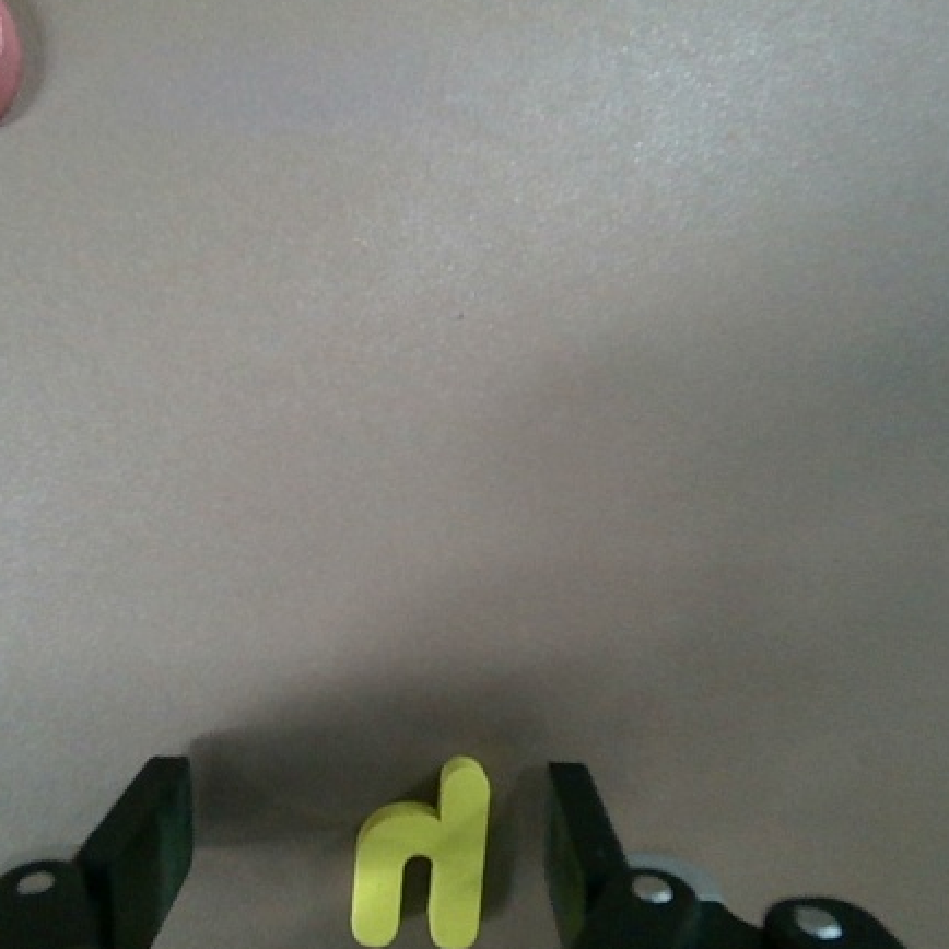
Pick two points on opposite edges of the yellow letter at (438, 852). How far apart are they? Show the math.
Physical size ≈ 2.2 cm
Edges: (358, 847), (484, 856)
Size in pixels = √((484 − 358)² + (856 − 847)²) = 126 px
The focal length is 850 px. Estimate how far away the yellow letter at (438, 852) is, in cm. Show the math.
Distance = focal length × physical size / size in pixels = 850 × 2.2 / 126 = 14.8 cm
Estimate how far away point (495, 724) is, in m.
0.16
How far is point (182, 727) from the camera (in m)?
0.15
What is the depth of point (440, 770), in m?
0.15
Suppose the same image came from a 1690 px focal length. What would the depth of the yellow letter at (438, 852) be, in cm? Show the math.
Distance = focal length × physical size / size in pixels = 1690 × 2.2 / 126 = 29.5 cm
